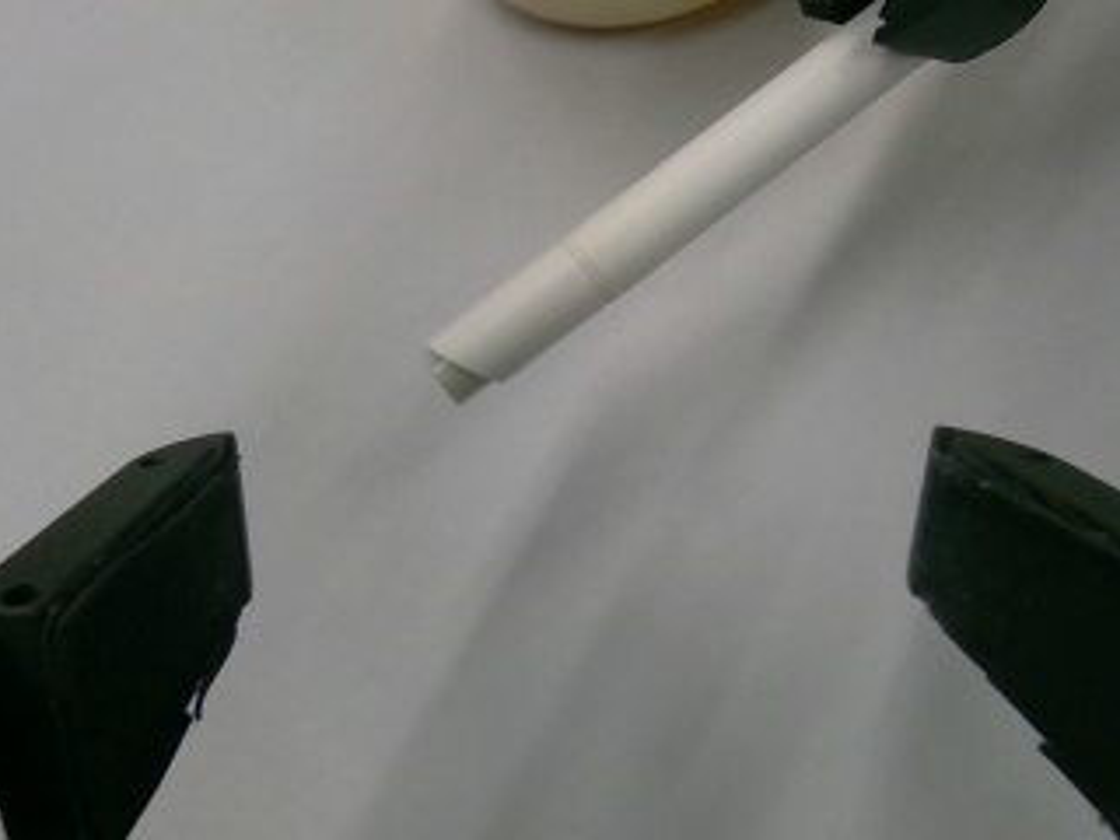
<question>How far should the jaws open to grab the clamped white tube? Tell me briefly.</question>
<answer>The clamped white tube has a width of 1.1 cm.</answer>
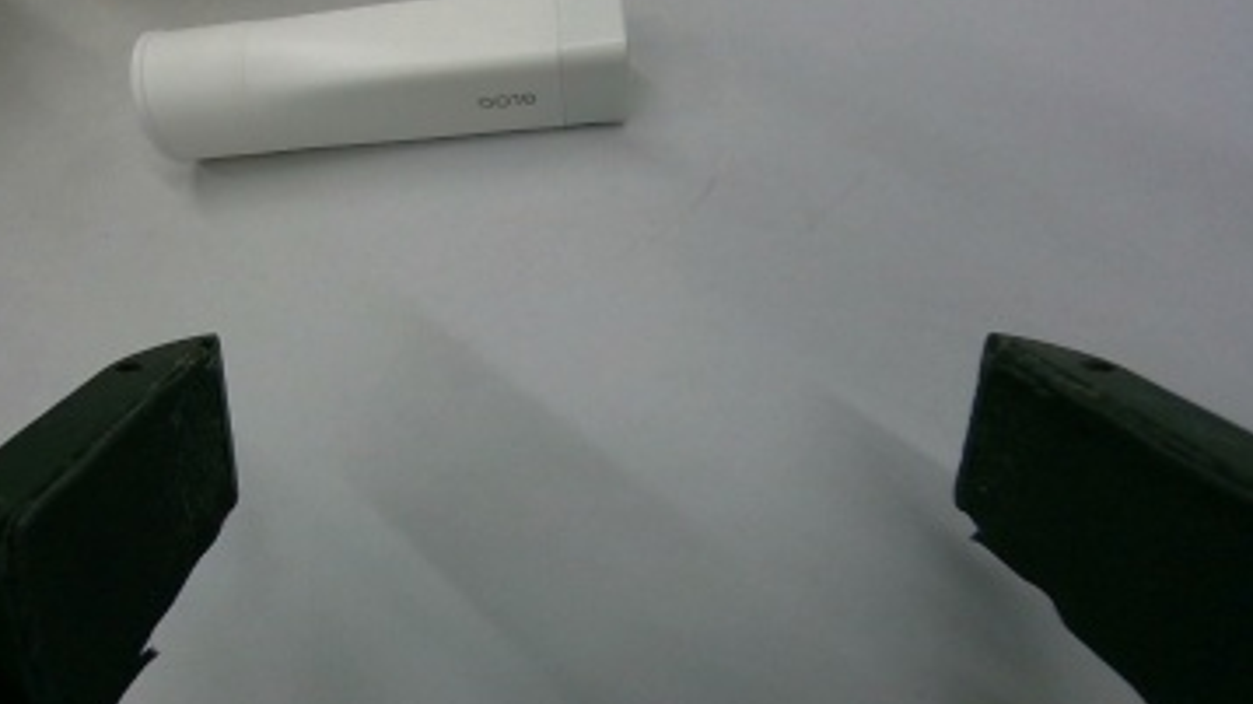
<question>How far should the jaws open to grab the white tube? Tell me briefly.</question>
<answer>The white tube has a width of 2.2 cm.</answer>
